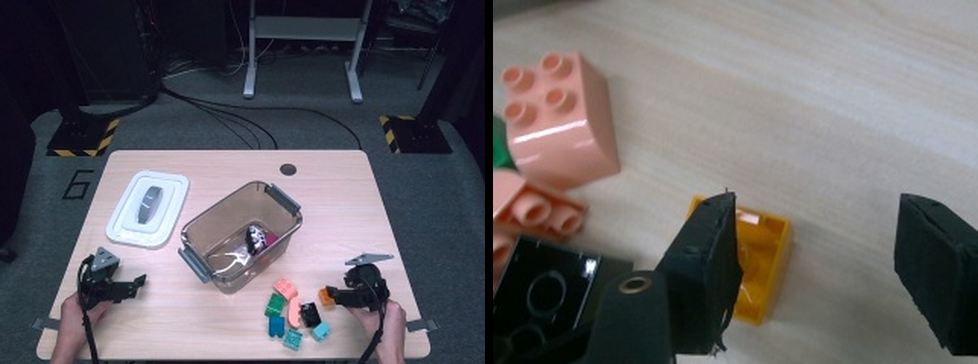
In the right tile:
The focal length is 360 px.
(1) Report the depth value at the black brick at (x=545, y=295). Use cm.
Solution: 11 centimeters
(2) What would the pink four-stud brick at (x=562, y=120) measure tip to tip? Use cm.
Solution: 5 centimeters
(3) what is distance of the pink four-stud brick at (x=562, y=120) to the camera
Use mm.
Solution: 131 millimeters
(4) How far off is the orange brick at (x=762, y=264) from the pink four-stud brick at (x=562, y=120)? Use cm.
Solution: 9 centimeters
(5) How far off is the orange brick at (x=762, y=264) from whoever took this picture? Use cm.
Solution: 11 centimeters
